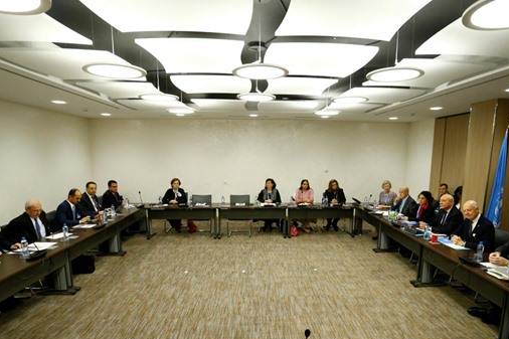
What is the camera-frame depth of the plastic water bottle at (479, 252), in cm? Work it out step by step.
Edge pixels: (481, 241), (478, 263)
Actual span across the view ≈ 25.3 cm
Apparent span = √((481 − 478)² + (263 − 241)²) = 22 px
Focal length ≈ 290 px
Depth = focal length × actual span ÷ apparent span = 290 × 25.3 ÷ 22 = 333.5 cm
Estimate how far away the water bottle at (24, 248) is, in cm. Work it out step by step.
Edge pixels: (23, 236), (26, 259)
Actual span across the view ≈ 28.4 cm
Apparent span = √((26 − 23)² + (259 − 236)²) = 23 px
Depth = focal length × actual span ÷ apparent span = 290 × 28.4 ÷ 23 = 358.1 cm
